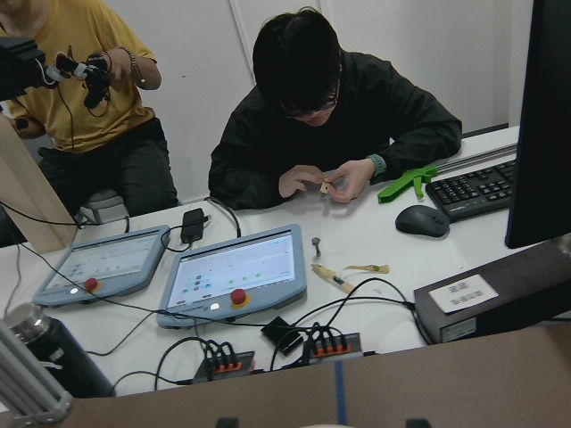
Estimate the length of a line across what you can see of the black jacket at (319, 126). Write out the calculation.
Physical size ≈ 60.8 cm
Edge pixels: (213, 150), (436, 100)
Size in pixels = √((436 - 213)² + (150 - 100)²) = 229 px
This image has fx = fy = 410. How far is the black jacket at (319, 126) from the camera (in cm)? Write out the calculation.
Distance from the camera = focal length · physical size / size in pixels = 410 · 60.8 / 229 = 108.9 cm
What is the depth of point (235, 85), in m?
2.20
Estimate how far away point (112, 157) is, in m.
1.44
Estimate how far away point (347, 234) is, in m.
0.89
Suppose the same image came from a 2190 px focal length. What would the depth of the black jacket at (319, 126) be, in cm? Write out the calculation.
Distance from the camera = focal length · physical size / size in pixels = 2190 · 60.8 / 229 = 581.4 cm
